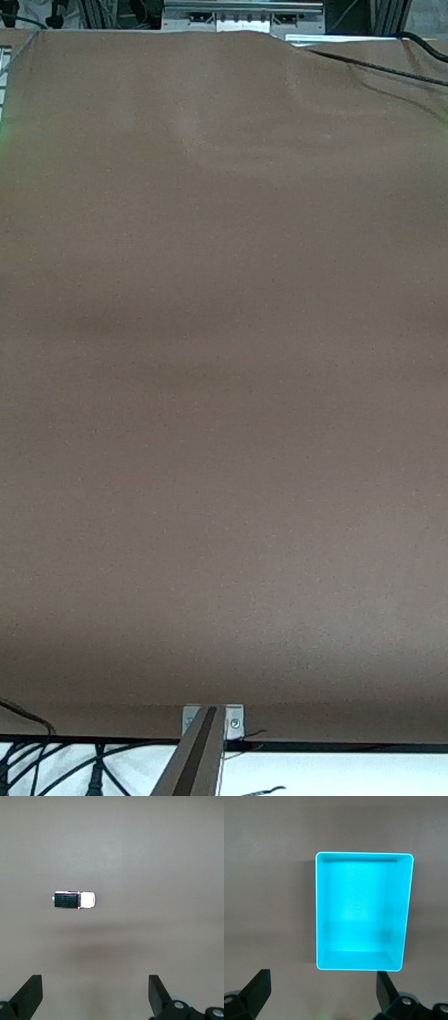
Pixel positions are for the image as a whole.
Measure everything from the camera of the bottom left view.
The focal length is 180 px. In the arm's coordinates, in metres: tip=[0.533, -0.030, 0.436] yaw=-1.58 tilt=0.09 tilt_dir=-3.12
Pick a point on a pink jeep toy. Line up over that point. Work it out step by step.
Pink jeep toy: at (73, 900)
Going straight down, the gripper lands at: (103, 905)
Error right in the picture ≈ -0.089 m
Error up in the picture ≈ 0.023 m
Picture right, in the arm's axes = (cos(yaw), sin(yaw)) = (cos(-1.58), sin(-1.58)) = (-0.009, -1.000)
Picture up, in the arm's axes = (-sin(yaw), cos(yaw)) = (1.000, -0.009)
Move = error right × picture right + error up × picture up = -0.089 × (-0.009, -1.000) + 0.023 × (1.000, -0.009) = (0.024, 0.089) m
Goal = tip + move = (0.533, -0.030) + (0.024, 0.089) = (0.557, 0.059) m
Distance to move = √(0.024² + 0.089²) = 0.092 m
Lined up before moving (within 0.02 m)? 0.092 ≥ 0.02, so no
